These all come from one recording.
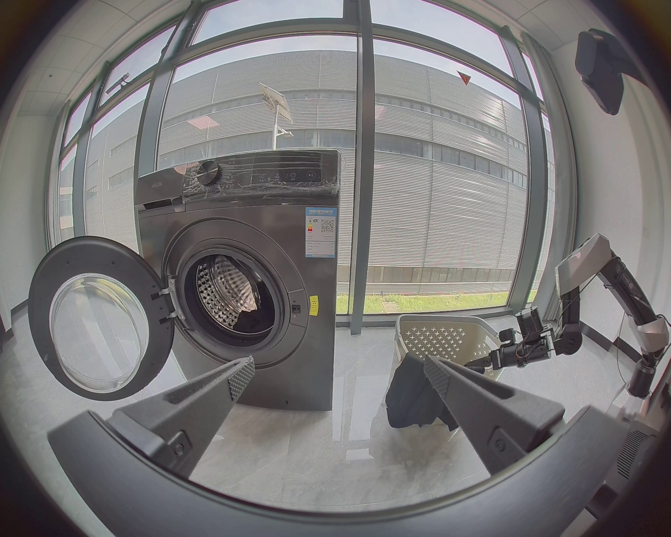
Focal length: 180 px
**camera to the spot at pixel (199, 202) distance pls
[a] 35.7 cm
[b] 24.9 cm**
[a]

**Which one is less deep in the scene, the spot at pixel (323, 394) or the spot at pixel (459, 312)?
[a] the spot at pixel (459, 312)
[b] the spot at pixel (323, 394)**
[b]

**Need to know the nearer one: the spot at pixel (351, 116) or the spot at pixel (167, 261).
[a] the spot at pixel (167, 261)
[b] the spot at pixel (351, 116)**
[a]

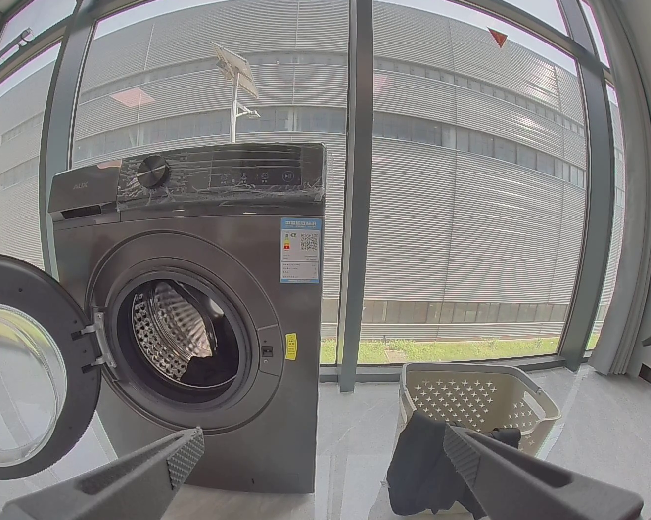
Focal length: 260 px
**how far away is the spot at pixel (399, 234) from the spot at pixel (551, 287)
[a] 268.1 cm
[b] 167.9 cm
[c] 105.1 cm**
[c]

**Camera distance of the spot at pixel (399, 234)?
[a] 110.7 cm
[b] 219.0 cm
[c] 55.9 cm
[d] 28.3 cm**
[a]

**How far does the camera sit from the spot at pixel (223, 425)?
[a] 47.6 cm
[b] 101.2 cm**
[a]

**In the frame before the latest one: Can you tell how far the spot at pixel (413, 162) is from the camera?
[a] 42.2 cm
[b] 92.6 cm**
[b]

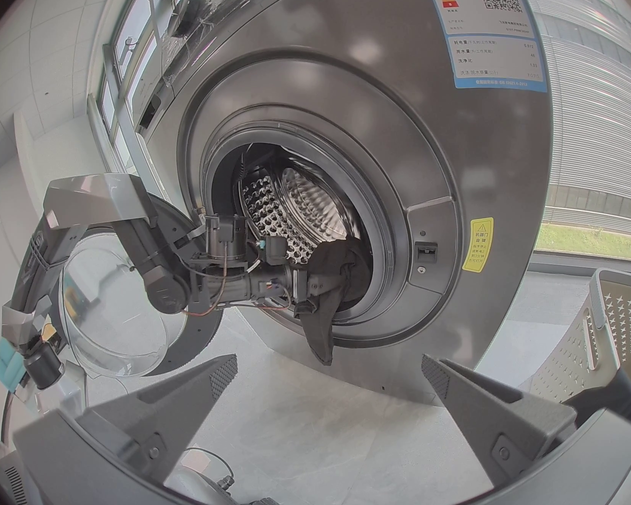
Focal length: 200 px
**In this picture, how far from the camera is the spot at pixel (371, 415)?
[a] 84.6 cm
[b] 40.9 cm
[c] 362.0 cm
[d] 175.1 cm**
[b]

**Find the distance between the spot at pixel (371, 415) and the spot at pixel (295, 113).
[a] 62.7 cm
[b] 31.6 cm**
[a]

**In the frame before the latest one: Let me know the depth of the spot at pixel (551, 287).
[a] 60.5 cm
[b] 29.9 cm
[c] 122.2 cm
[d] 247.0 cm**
[c]

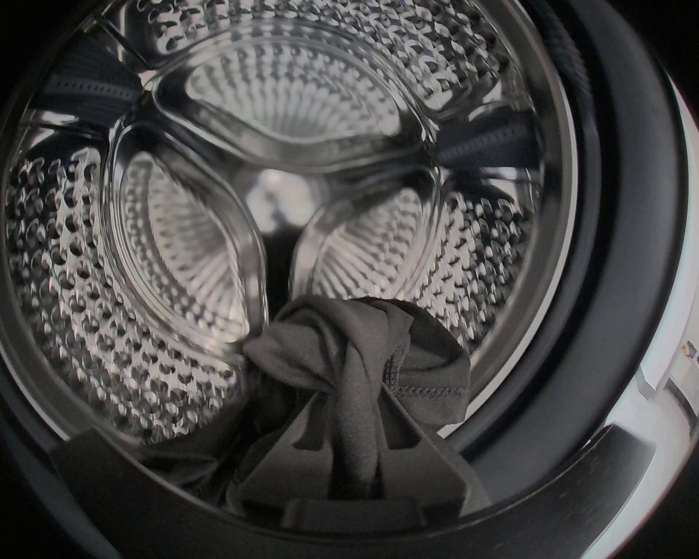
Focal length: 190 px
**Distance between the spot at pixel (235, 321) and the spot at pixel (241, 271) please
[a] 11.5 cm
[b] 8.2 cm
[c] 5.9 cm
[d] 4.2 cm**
[b]

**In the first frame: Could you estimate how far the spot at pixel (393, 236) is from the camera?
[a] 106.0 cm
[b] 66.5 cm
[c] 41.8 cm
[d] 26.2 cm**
[a]

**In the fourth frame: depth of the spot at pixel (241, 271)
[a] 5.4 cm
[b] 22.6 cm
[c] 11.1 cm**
[b]

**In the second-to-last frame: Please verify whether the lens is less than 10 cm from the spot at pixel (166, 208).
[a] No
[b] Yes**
[a]

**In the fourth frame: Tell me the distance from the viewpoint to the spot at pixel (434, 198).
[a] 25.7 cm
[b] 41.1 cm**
[a]

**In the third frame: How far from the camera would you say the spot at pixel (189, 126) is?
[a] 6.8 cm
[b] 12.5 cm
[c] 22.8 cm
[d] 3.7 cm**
[c]

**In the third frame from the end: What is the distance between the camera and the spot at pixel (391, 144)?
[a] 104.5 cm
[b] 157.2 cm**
[a]

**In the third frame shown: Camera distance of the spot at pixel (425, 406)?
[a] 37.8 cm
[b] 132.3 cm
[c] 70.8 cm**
[a]

